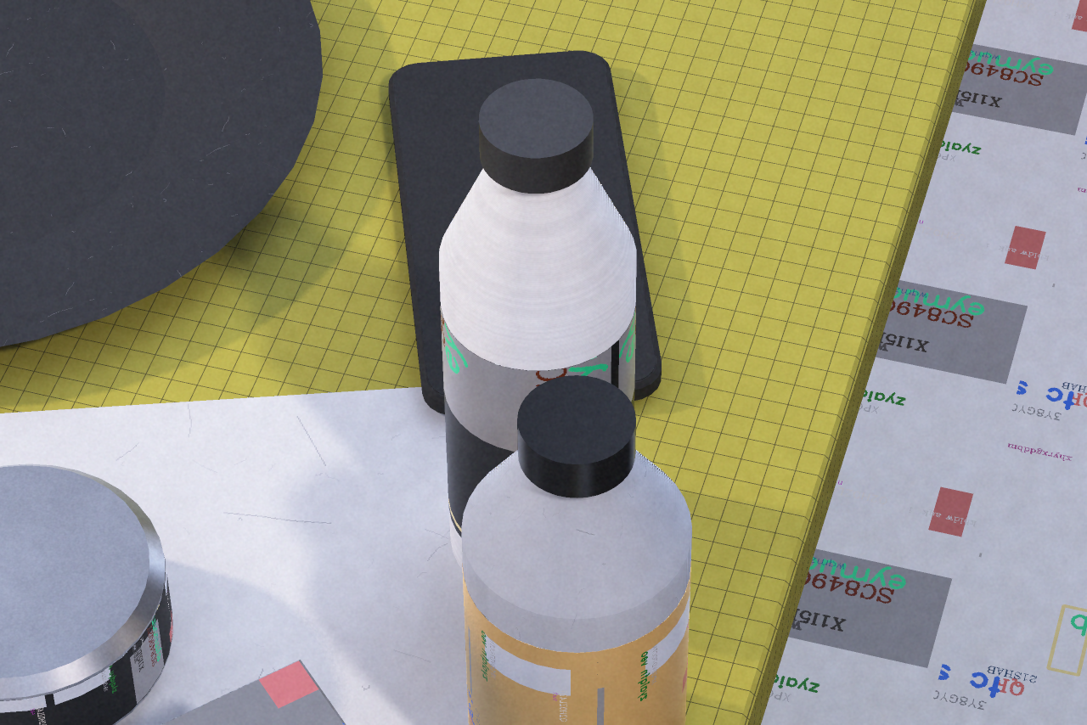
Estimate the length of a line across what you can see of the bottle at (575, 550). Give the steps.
Real span ≈ 5.9 cm
Opposite edges: (462, 550), (690, 550)
Span in pixels = 690 - 462 = 228 px
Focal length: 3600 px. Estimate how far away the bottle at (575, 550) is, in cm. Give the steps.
Distance from the camera = focal length × real span / span in pixels = 3600 × 5.9 / 228 = 93.2 cm
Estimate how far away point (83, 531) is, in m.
1.023
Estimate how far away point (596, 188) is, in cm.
95.8
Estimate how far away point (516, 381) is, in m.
0.977
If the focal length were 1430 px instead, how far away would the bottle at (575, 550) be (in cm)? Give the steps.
Distance from the camera = focal length × real span / span in pixels = 1430 × 5.9 / 228 = 37.0 cm
